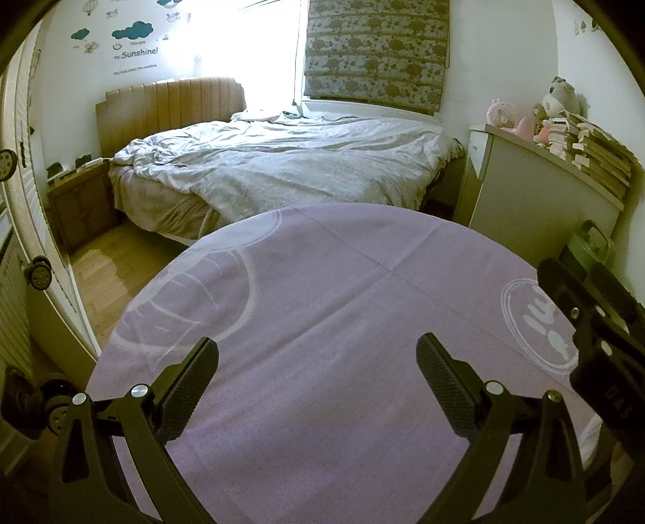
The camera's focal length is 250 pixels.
In terms of distance from the camera, does the surface at (281,384) exceed the unmade bed at (281,161)?
[1] Yes [2] No
=> 2
Is it the surface at (362,65) or the purple cloth at (322,290) that's farther from the camera?
[1] the surface at (362,65) [2] the purple cloth at (322,290)
=> 1
I want to know how far the surface at (236,276) is from the camera.
[1] 11 centimeters [2] 16 centimeters [3] 23 centimeters
=> 3
For my depth test, please say which of the surface at (127,167) and the surface at (327,432) is the farther object.
[1] the surface at (127,167) [2] the surface at (327,432)
=> 1
Estimate how far the unmade bed at (281,161) lies from the surface at (281,384) in the physical scene.
[1] 16 centimeters [2] 77 centimeters [3] 26 centimeters [4] 45 centimeters
=> 2
How far is the purple cloth at (322,290) located from the surface at (127,167)?
[1] 20 centimeters [2] 40 centimeters [3] 82 centimeters [4] 166 centimeters
=> 4
